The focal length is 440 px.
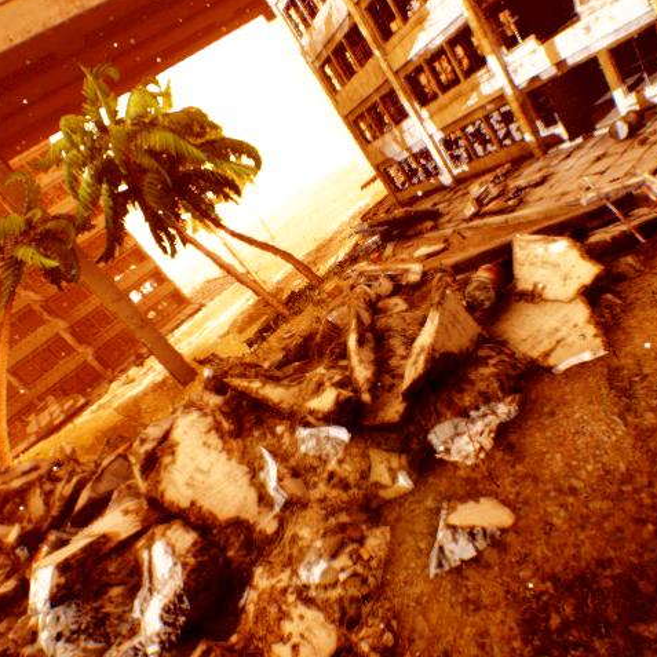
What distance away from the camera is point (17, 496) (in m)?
13.1

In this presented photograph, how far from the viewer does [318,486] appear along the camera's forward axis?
6.47 m

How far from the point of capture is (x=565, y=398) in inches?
225

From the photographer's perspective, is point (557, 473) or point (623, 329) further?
point (623, 329)

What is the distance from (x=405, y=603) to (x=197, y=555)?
2.93 m

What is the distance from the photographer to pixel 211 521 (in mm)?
7249

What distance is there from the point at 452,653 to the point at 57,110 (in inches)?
1417

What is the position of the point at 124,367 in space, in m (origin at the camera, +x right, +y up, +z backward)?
(-17.62, -3.38, -39.22)

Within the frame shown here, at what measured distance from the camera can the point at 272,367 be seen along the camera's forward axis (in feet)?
33.7

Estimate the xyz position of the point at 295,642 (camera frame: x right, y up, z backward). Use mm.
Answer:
(-373, -3693, -5217)

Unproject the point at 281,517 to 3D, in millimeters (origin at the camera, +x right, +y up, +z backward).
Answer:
(-692, -2872, -6749)

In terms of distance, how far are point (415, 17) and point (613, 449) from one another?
17.6 m

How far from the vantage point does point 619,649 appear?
11.4 ft

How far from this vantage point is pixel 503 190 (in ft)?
47.9

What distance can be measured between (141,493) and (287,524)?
438cm

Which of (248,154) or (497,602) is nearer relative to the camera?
(497,602)

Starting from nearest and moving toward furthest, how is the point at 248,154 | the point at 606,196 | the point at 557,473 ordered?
1. the point at 557,473
2. the point at 606,196
3. the point at 248,154

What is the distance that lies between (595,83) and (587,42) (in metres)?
5.84

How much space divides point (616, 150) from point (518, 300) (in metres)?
8.17

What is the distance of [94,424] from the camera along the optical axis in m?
26.2

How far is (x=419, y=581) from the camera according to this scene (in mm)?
4912

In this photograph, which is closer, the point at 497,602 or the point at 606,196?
the point at 497,602

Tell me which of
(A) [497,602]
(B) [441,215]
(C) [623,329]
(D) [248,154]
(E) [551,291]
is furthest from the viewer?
(D) [248,154]
